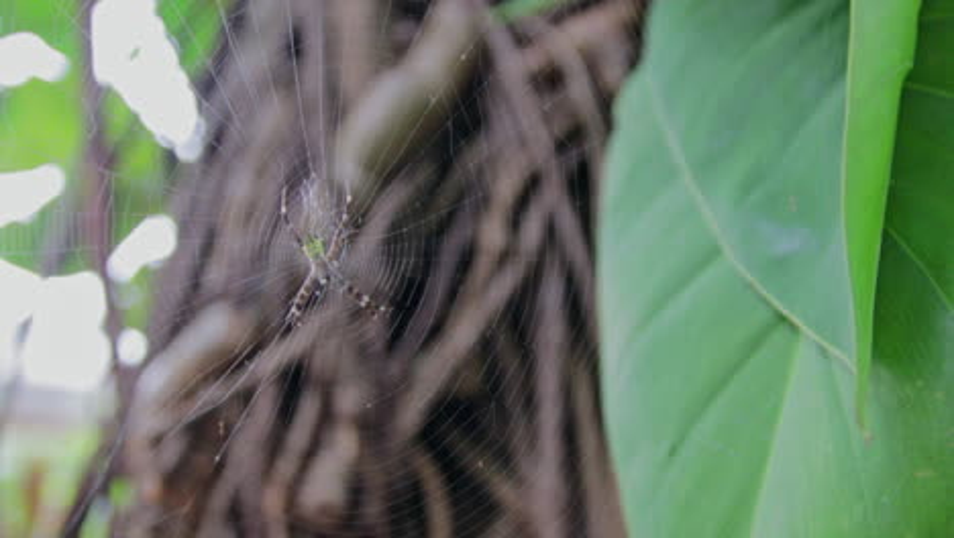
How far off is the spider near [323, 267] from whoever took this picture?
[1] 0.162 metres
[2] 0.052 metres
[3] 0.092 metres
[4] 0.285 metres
4
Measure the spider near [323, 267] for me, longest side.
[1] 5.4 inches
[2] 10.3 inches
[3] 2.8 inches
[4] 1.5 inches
4
